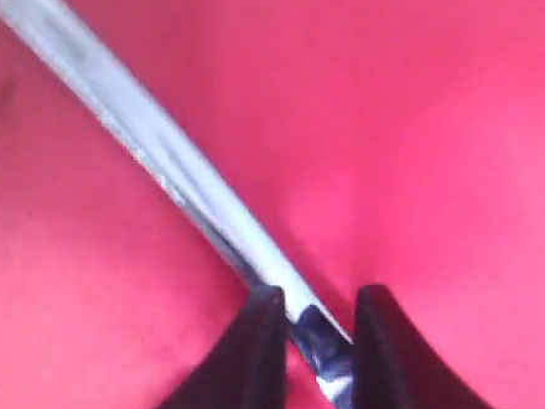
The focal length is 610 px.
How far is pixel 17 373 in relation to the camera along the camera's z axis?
0.113m

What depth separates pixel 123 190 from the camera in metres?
0.118

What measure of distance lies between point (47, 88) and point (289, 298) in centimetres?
6.0

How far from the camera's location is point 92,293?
116mm

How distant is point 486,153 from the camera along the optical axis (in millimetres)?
129

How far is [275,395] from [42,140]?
6.3 cm

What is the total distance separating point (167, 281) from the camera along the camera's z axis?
0.387 ft

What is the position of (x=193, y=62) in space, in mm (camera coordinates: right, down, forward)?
(-16, -28, 122)

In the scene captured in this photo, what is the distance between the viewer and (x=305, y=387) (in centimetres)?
12.0

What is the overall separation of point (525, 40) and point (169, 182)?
84 mm

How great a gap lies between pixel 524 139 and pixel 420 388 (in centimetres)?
7.1

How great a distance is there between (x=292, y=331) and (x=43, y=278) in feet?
0.151

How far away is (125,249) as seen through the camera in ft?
0.386

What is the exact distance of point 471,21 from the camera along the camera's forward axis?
5.12 inches

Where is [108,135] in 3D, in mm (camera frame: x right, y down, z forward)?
(-31, -13, 119)

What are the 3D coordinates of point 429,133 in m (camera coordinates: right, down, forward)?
(0.033, -0.015, 0.127)

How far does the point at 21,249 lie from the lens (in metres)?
0.115

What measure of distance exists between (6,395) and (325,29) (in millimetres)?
91
